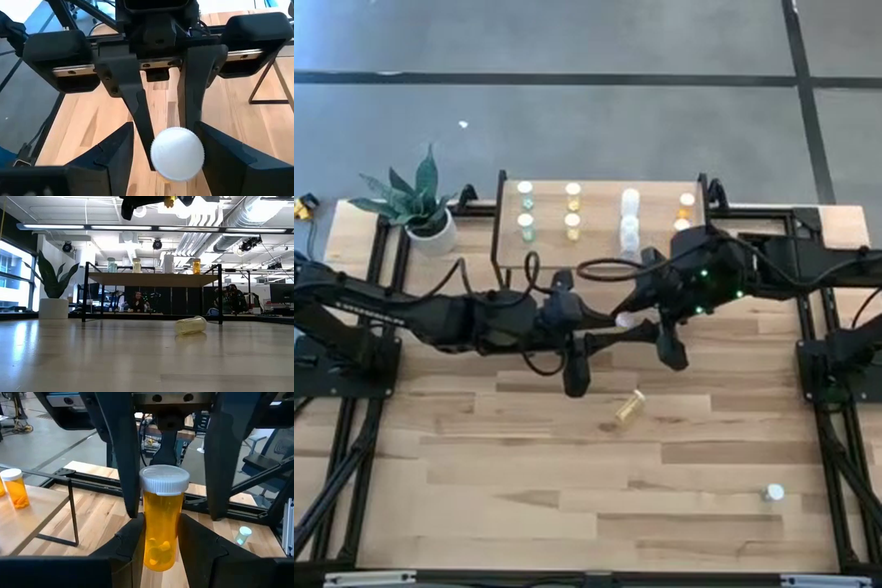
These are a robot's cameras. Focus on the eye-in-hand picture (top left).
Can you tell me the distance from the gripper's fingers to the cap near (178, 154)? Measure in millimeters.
24

